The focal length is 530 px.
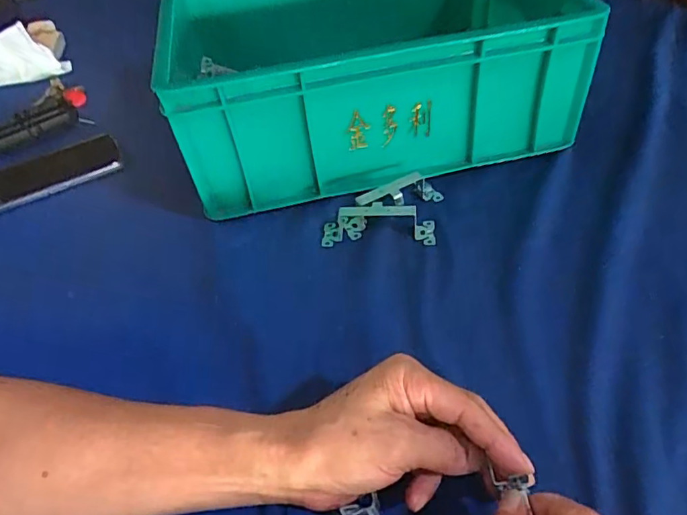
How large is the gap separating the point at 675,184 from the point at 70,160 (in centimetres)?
64.7

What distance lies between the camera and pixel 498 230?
18.93 inches

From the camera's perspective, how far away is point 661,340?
15.14 inches

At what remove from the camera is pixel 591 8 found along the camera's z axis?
435mm

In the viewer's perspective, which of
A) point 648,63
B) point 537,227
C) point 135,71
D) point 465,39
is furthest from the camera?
point 135,71

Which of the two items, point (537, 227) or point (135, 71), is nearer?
point (537, 227)

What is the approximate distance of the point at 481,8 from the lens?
2.470ft

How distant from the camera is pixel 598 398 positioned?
14.29 inches

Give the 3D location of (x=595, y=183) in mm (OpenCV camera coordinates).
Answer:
(244, -72, 499)

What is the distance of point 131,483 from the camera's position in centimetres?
30.8

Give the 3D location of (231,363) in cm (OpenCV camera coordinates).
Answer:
(-11.9, 11.3, 56.5)

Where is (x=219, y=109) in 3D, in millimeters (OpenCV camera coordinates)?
(-104, -125, 448)

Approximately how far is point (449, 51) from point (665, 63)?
394mm

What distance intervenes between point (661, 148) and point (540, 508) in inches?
16.40

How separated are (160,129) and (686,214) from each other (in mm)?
1155

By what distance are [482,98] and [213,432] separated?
0.372 metres

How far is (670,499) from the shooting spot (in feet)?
1.003

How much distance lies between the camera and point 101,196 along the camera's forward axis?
1.918ft

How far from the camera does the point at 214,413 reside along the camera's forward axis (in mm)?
316

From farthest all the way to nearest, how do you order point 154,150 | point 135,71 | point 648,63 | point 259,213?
point 154,150 → point 135,71 → point 648,63 → point 259,213

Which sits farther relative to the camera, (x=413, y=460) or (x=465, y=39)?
(x=465, y=39)

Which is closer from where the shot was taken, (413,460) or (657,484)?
(413,460)

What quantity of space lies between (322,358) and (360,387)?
25.0cm
